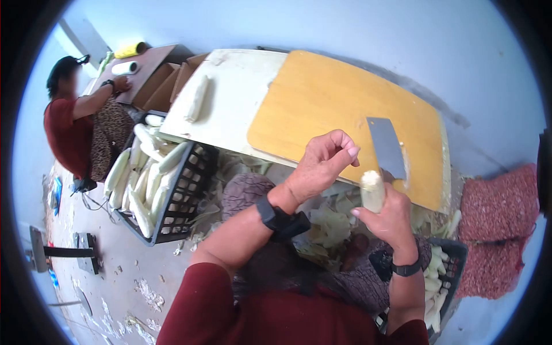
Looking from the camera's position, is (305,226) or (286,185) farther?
(305,226)

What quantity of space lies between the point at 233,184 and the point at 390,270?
0.333 metres

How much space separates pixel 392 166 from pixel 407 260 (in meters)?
0.251

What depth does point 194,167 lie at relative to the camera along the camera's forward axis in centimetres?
57.0

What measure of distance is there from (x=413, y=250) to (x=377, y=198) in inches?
4.88

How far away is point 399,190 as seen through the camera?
1.235ft

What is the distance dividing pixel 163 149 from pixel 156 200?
18.0 cm

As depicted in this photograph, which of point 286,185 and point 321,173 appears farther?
point 286,185

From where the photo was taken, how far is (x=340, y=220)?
2.037ft

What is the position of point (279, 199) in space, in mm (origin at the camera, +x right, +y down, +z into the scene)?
(-4, 37, 242)

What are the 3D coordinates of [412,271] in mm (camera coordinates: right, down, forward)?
(229, 175, 212)

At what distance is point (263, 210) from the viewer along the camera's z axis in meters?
0.243

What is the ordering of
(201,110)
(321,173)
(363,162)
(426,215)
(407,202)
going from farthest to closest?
1. (426,215)
2. (201,110)
3. (363,162)
4. (407,202)
5. (321,173)

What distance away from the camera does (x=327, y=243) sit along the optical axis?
56.1cm

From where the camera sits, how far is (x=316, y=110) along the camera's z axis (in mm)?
429

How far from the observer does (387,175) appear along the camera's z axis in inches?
14.91

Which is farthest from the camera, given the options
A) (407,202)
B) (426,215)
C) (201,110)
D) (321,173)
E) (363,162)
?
(426,215)

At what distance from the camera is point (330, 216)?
638 mm

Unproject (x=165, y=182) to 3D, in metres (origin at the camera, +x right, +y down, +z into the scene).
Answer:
(-0.376, 0.032, 0.477)

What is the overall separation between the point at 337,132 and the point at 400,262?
242mm

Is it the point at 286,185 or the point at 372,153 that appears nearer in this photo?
the point at 286,185

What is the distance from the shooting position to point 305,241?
610 millimetres

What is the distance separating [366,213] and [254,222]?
183 millimetres
